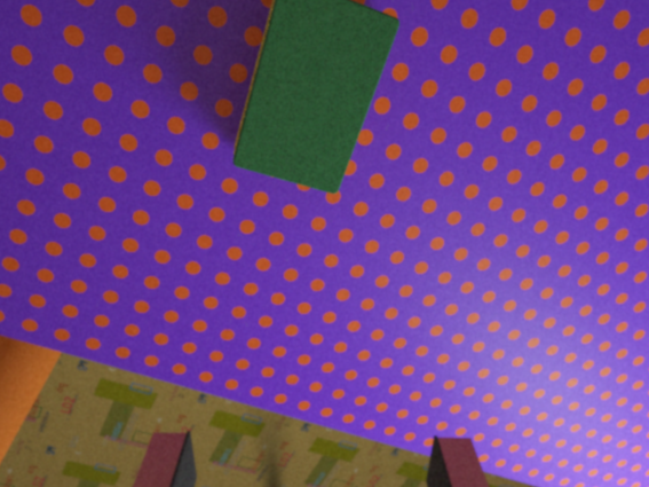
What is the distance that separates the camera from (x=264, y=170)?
0.232 m

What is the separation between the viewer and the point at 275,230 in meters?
0.281

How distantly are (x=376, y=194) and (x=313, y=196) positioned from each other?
0.125 feet

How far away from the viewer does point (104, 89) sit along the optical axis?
234 millimetres

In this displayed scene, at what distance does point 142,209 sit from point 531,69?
232 millimetres

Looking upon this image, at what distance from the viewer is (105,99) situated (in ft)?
0.774

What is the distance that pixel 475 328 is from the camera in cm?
33.7

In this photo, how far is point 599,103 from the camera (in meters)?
0.279

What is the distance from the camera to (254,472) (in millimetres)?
1695

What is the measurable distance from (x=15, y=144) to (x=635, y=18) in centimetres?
33.8

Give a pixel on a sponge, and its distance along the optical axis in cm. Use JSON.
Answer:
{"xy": [311, 85], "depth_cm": 21.8}

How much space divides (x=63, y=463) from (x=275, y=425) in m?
0.730

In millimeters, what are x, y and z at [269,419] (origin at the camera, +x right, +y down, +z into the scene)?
(-191, 611, 1594)

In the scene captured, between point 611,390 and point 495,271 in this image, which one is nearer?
point 495,271

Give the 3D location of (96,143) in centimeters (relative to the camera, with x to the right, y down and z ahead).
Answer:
(-12.1, -5.3, 24.4)

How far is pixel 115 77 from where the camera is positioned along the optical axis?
23.2cm

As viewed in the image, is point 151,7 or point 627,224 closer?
point 151,7

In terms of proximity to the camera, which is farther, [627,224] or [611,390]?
[611,390]
